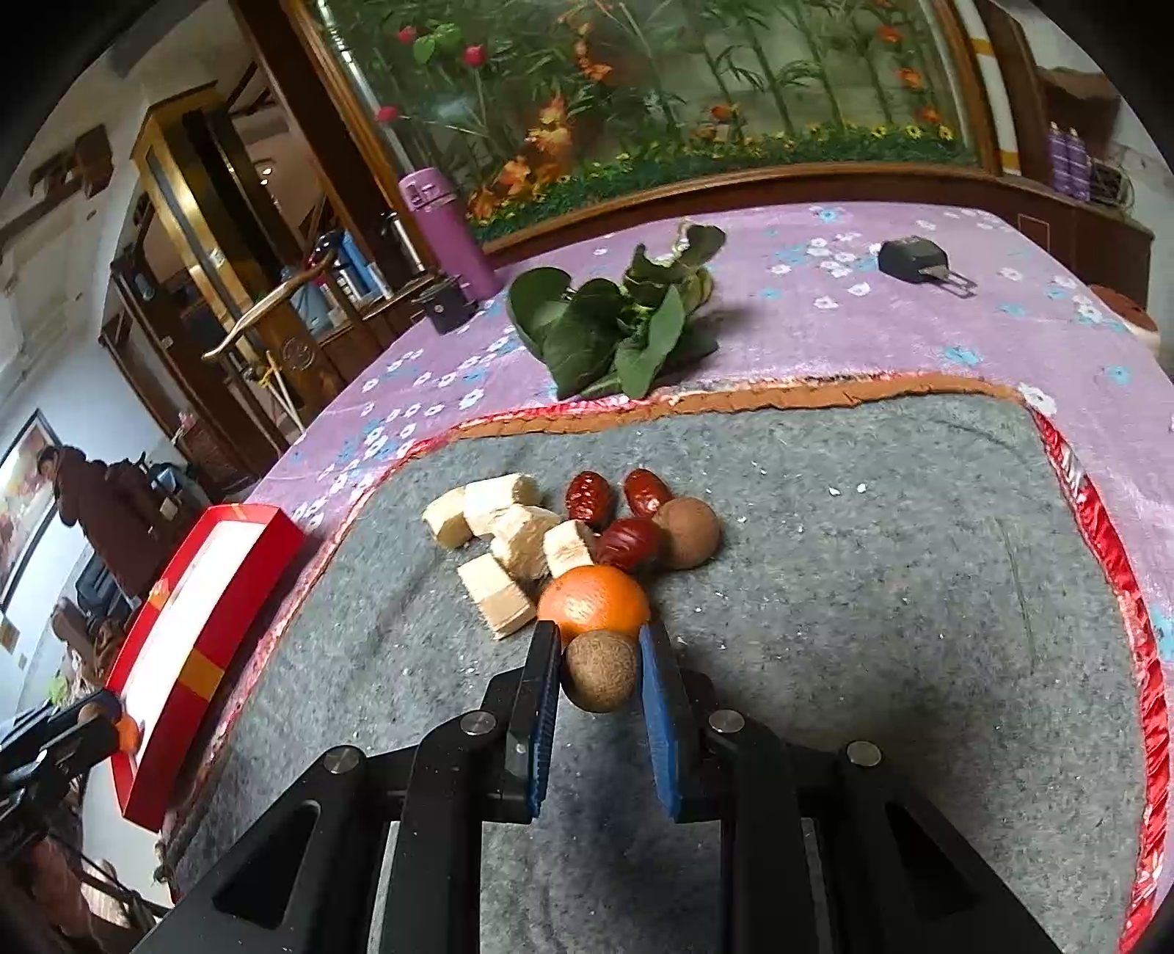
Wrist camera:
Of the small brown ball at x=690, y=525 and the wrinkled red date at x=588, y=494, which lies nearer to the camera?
the small brown ball
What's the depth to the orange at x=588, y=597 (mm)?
129 millimetres
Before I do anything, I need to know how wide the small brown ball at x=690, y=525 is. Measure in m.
0.019 metres
